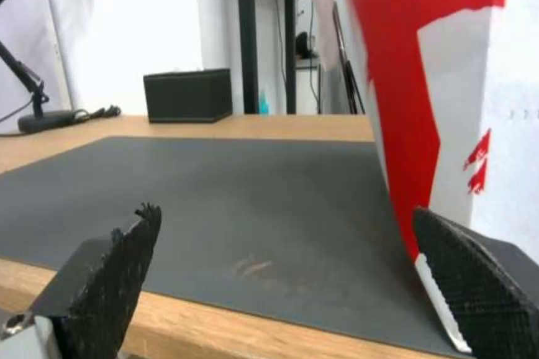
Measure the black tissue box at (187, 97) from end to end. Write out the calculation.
True size ~ 22.7 cm
Edges: (146, 101), (231, 94)
Size in the image = sqrt((231 - 146)**2 + (101 - 94)**2) = 85 px
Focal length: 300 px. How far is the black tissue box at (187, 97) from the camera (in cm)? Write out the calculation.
Distance = focal length * true size / size in the image = 300 * 22.7 / 85 = 80.1 cm
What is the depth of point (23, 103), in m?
1.094
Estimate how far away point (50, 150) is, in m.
0.653
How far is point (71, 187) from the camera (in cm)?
44.0
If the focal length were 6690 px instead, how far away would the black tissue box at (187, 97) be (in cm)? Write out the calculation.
Distance = focal length * true size / size in the image = 6690 * 22.7 / 85 = 1786.6 cm
